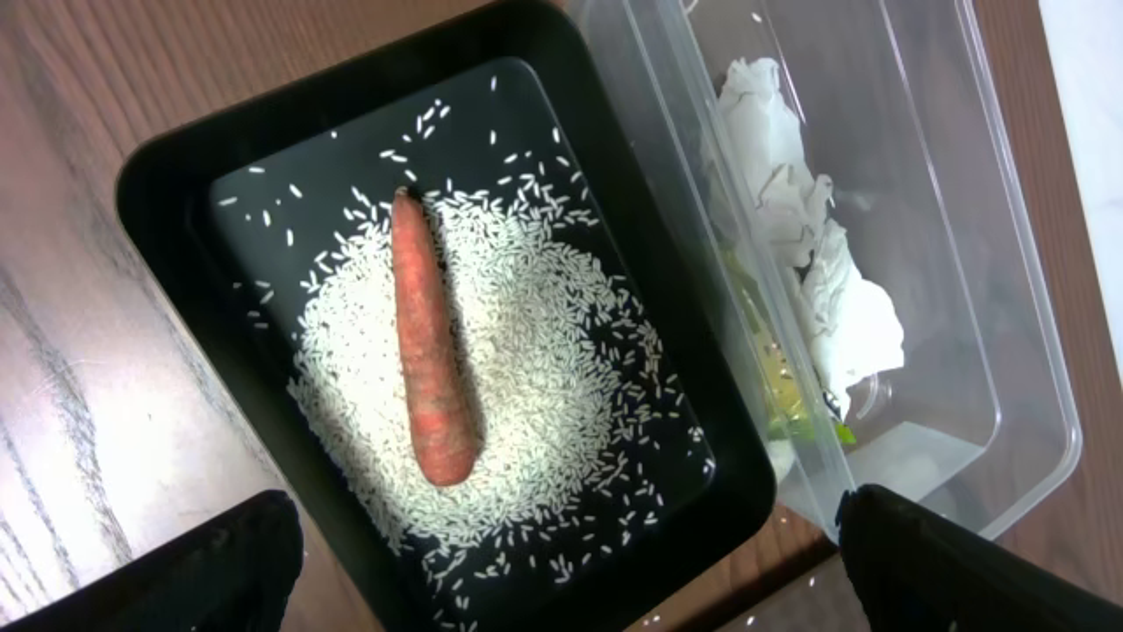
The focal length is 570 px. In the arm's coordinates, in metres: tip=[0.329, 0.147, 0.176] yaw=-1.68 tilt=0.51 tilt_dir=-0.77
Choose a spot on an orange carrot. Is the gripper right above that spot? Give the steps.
Orange carrot: pixel (443, 436)
Where the gripper would land: (441, 372)
Error right in the picture ≈ 0.000 m
Error up in the picture ≈ -0.029 m
Picture right, in the arm's axes = (cos(yaw), sin(yaw)) = (cos(-1.68), sin(-1.68)) = (-0.109, -0.994)
Picture up, in the arm's axes = (-sin(yaw), cos(yaw)) = (0.994, -0.109)
Move = error right · picture right + error up · picture up = 0.000 · (-0.109, -0.994) + (-0.029) · (0.994, -0.109) = (-0.029, 0.003) m
Goal = tip + move = (0.329, 0.147) + (-0.029, 0.003) = (0.300, 0.150) m
Length of the move = √((-0.029)² + 0.003²) = 0.029 m
Lined up (within 0.02 m)? 0.029 ≥ 0.02, so no
